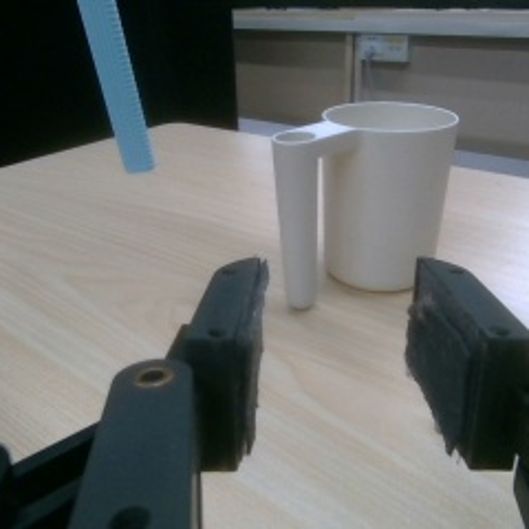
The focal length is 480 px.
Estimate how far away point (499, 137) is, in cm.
156.7
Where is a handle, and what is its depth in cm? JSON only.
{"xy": [303, 144], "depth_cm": 22.2}
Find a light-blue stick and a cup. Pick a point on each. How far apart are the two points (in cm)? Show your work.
Light-blue stick: pixel (131, 131), depth ≈ 18.5 cm
Cup: pixel (382, 144), depth ≈ 24.0 cm
Difference in the image plane ≈ 10.7 cm
Depth difference = 24.0 - 18.5 = 5.5 cm
Straight-line distance = √(difference in the image plane² + depth difference²) = √(10.7² + 5.5²) = 12.0 cm
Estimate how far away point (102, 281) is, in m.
0.31
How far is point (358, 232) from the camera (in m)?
0.27
